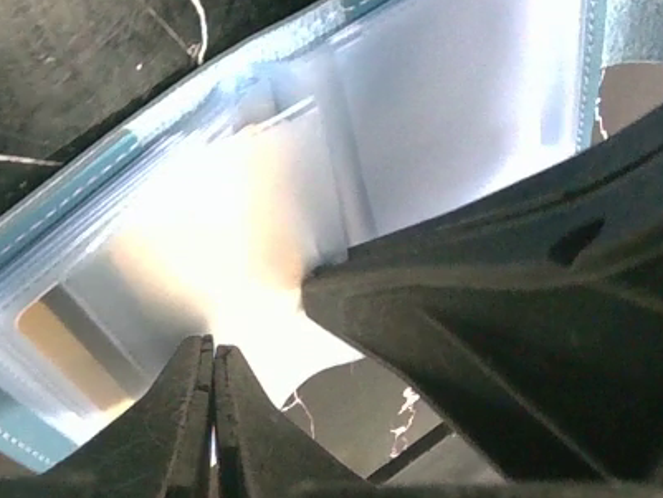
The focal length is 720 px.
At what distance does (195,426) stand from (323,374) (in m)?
0.12

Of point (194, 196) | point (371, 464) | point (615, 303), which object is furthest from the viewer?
point (371, 464)

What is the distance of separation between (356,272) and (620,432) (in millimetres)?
56

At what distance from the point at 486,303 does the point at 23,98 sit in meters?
0.08

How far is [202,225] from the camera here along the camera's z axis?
0.14 metres

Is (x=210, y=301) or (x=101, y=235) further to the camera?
(x=210, y=301)

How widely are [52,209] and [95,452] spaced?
0.05 m

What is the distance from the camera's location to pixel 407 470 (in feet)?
1.06

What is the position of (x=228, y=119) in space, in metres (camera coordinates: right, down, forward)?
(-0.019, -0.023, 0.127)

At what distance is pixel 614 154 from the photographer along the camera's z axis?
11.7cm

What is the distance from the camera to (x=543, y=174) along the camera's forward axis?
0.13 meters

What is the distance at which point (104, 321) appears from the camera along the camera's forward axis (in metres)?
0.13

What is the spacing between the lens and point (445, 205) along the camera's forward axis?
0.568 ft

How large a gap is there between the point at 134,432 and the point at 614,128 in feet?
0.64

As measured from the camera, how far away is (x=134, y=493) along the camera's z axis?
0.07 meters

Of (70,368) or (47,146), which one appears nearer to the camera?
(47,146)

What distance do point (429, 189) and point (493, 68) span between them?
2.9 cm

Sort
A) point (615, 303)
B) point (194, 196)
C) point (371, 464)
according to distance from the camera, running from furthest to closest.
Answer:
point (371, 464) > point (194, 196) > point (615, 303)

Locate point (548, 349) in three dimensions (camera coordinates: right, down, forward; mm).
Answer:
(35, 17, 125)

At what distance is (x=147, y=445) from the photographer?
3.38 inches

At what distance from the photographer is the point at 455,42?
14.7 cm

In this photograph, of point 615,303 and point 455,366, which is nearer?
point 615,303

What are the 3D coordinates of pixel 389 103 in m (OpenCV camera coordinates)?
(0.011, -0.029, 0.146)
